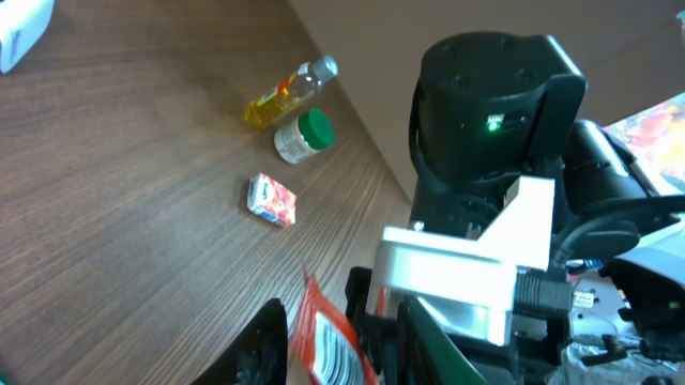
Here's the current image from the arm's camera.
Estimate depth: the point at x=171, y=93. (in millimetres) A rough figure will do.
445
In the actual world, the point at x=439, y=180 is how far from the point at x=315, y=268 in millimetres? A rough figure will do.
391
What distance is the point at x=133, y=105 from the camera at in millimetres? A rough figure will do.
394
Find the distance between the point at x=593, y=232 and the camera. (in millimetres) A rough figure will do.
183
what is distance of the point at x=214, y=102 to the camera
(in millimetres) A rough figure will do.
504
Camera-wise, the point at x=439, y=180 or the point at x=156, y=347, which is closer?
point at x=439, y=180
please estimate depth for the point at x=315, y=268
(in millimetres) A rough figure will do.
545
